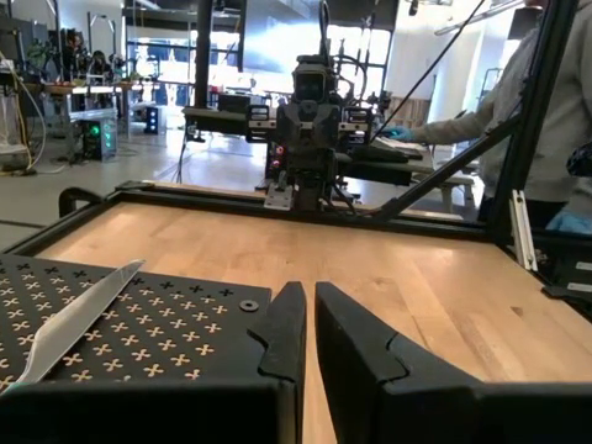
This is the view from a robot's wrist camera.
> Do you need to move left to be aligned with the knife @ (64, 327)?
yes
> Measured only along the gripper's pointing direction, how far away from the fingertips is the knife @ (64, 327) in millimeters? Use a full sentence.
In the pointing direction, the distance still to close between the jaws and the knife @ (64, 327) is 41 millimeters.
